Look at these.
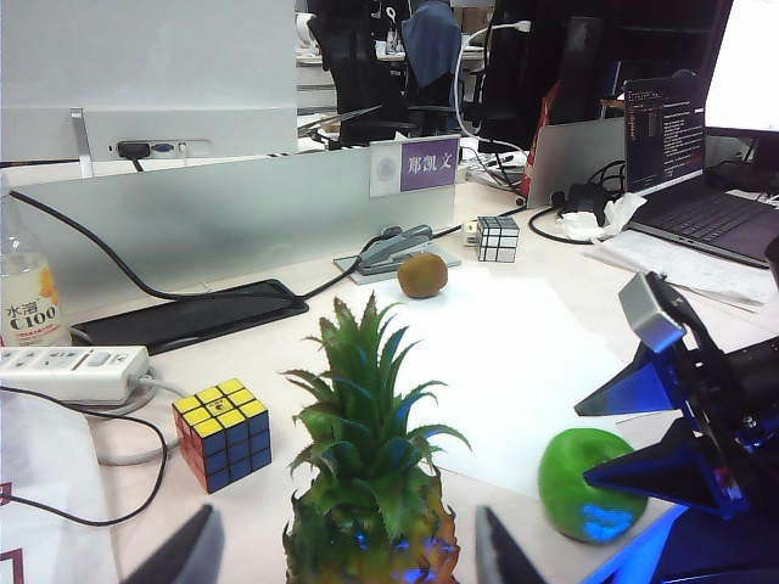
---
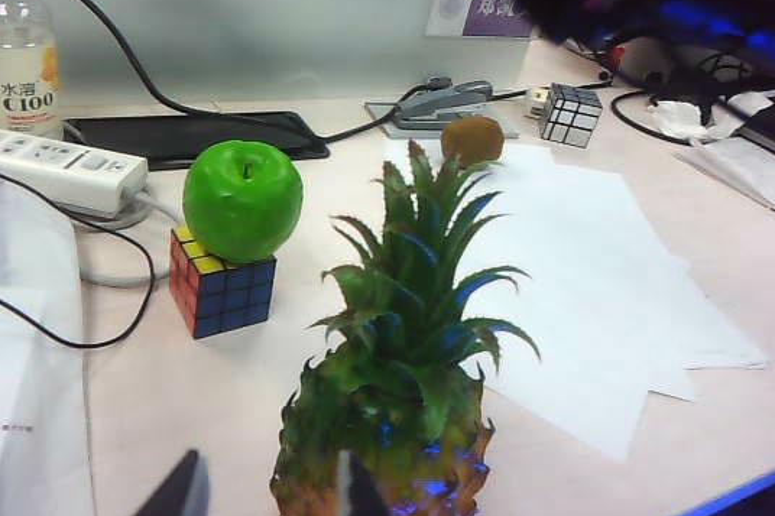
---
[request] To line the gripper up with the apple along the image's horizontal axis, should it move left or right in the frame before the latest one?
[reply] right
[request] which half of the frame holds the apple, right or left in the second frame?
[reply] left
